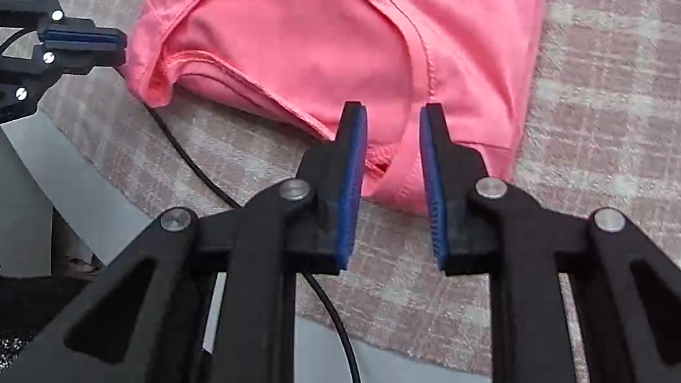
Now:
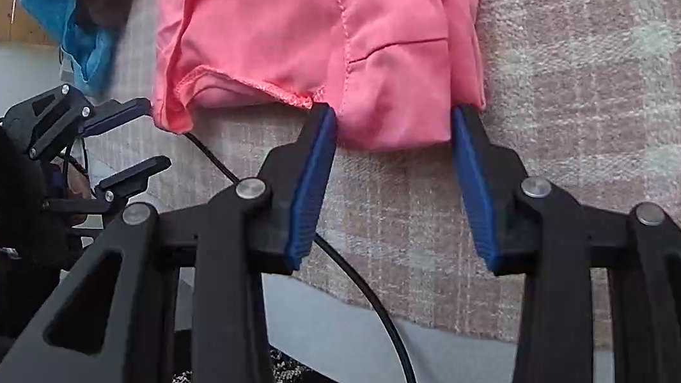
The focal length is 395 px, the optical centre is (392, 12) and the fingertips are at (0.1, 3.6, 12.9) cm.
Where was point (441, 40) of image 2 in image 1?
[506, 150]
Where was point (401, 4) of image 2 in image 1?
[491, 116]
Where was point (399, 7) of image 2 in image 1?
[489, 118]
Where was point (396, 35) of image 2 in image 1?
[480, 137]
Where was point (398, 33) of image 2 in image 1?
[482, 136]
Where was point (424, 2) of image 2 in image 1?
[504, 119]
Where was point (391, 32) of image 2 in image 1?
[477, 133]
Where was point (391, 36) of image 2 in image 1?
[475, 137]
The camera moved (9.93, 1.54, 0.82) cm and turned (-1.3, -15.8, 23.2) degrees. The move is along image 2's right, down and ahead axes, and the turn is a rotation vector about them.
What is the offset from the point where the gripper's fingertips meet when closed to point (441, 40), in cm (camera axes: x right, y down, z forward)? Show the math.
In image 1: (506, 150)
Lens distortion: small
With the camera's turn undone = (506, 150) rotated by (1.3, 15.8, -23.2) degrees = (687, 72)
Parallax in x = 687 - 441 = 246 px
Pixels from centre = 687 - 392 = 295 px
Depth = (focal length × move right - pixels from centre × move ahead) / parallax = (395 × 9.93 - 295 × 0.82) / 246 = (3922.35 - 241.9) / 246 = 3680.45 / 246 = 15.0 cm
Right of the camera = (x - centre x) × depth / focal length = (441 - 392) × 15.0 / 395 = 1.9 cm
Down from the camera = (y - centre y) × depth / focal length = (40 - 12) × 15.0 / 395 = 1.1 cm
From the fingertips = (right, down, depth) - fingertips = (1.9, 1.1, 15.0) - (0.1, 3.6, 12.9) = (1.8, -2.5, 2.1) cm
Is that point where the fingertips would close? no
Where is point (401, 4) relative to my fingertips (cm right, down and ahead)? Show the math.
In image 1: (491, 116)
Lens distortion: small
With the camera's turn undone = (491, 116) rotated by (1.3, 15.8, -23.2) degrees = (653, 43)
Parallax in x = 653 - 401 = 252 px
Pixels from centre = 653 - 392 = 261 px
Depth = (focal length × move right - pixels from centre × move ahead) / parallax = (395 × 9.93 - 261 × 0.82) / 252 = (3922.35 - 214.02) / 252 = 3708.33 / 252 = 14.7 cm
Right of the camera = (x - centre x) × depth / focal length = (401 - 392) × 14.7 / 395 = 0.3 cm
Down from the camera = (y - centre y) × depth / focal length = (4 - 12) × 14.7 / 395 = -0.3 cm
From the fingertips = (right, down, depth) - fingertips = (0.3, -0.3, 14.7) - (0.1, 3.6, 12.9) = (0.2, -3.9, 1.8) cm
Is that point where the fingertips would close? no
